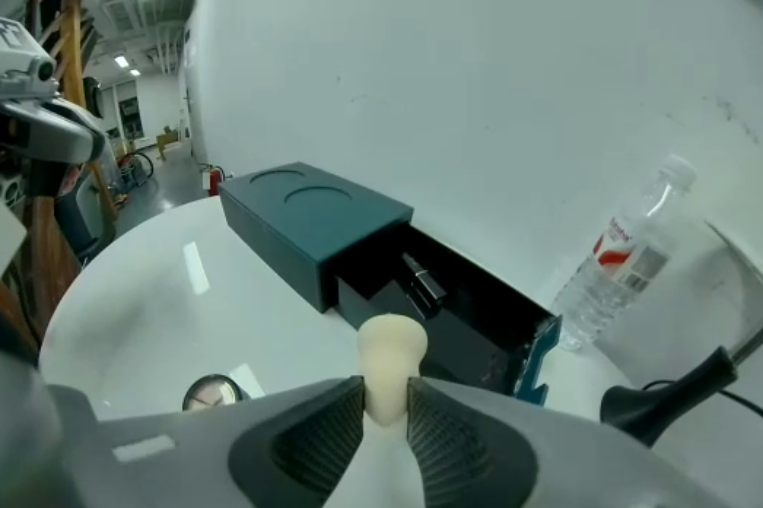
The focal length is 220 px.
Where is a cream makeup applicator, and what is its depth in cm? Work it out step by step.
Location: (391, 346)
Endpoints: (393, 314), (393, 424)
Apparent span = 424 - 314 = 110 px
Actual span ≈ 6.1 cm
Depth = focal length * actual span / apparent span = 220 * 6.1 / 110 = 12.2 cm
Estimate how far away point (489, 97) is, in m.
0.212
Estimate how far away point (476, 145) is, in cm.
25.1
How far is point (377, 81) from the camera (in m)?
0.302
